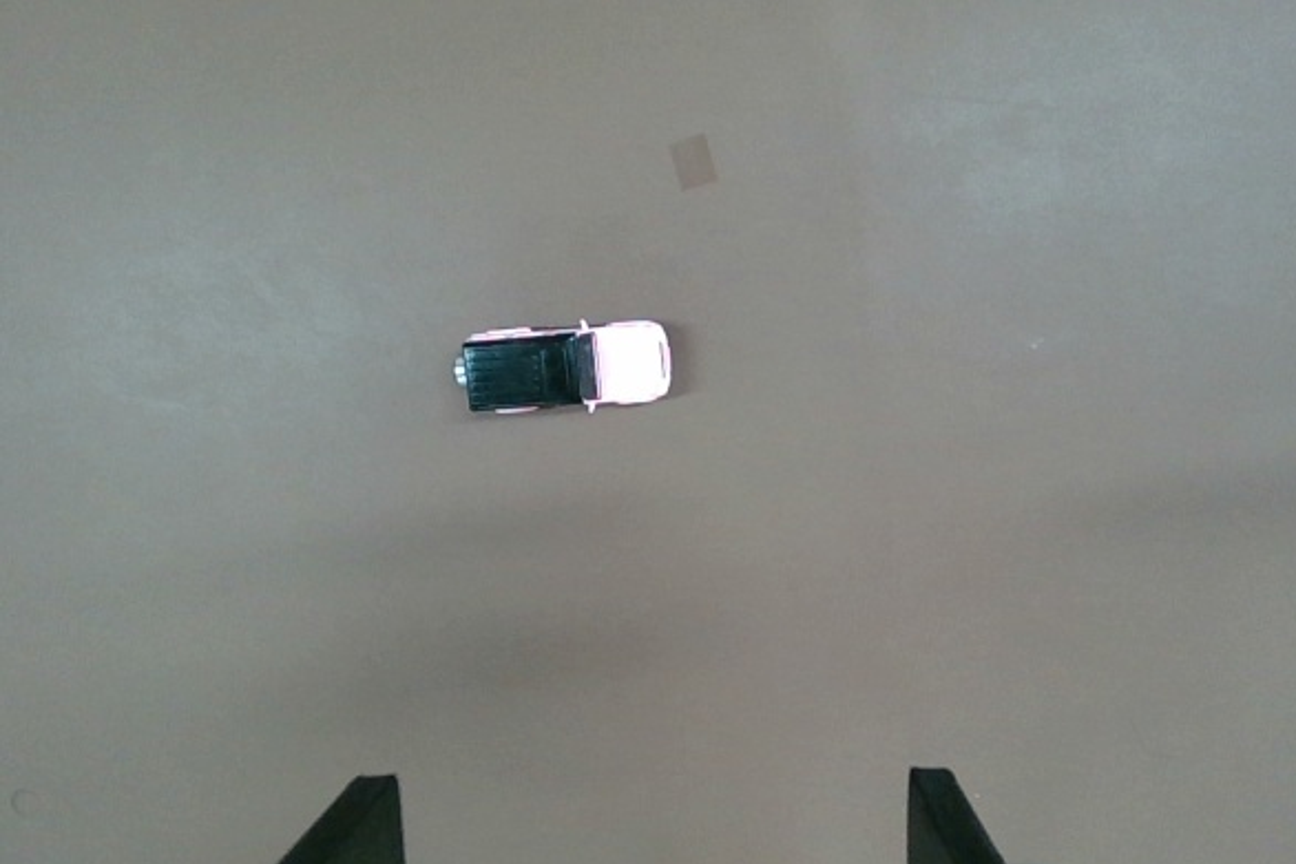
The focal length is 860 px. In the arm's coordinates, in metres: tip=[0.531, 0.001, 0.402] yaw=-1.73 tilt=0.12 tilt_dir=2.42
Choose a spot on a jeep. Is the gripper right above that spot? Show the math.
Jeep: at (567, 365)
Spot straight below the gripper: (739, 443)
Error right in the image ≈ -0.104 m
Error up in the image ≈ 0.055 m
Image right, in the arm's axes = (cos(yaw), sin(yaw)) = (cos(-1.73), sin(-1.73)) = (-0.159, -0.987)
Image up, in the arm's axes = (-sin(yaw), cos(yaw)) = (0.987, -0.159)
Move = error right · image right + error up · image up = -0.104 · (-0.159, -0.987) + 0.055 · (0.987, -0.159) = (0.071, 0.094) m
Target = tip + move = (0.531, 0.001) + (0.071, 0.094) = (0.602, 0.095) m
Distance to move = √(0.071² + 0.094²) = 0.118 m
Lined up (within 0.02 m)? 0.118 ≥ 0.02, so no
